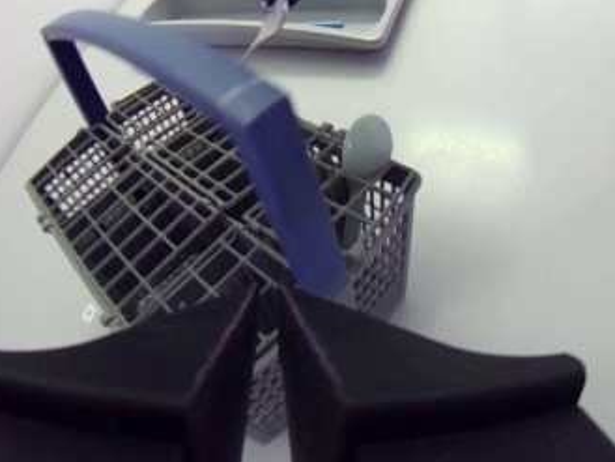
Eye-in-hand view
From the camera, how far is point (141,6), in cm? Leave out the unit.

64.7

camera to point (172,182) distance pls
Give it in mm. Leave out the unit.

227

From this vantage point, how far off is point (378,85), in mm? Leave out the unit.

383

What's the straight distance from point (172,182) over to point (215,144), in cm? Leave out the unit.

3.3

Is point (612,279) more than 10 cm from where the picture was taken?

Yes

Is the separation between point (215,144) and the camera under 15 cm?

No

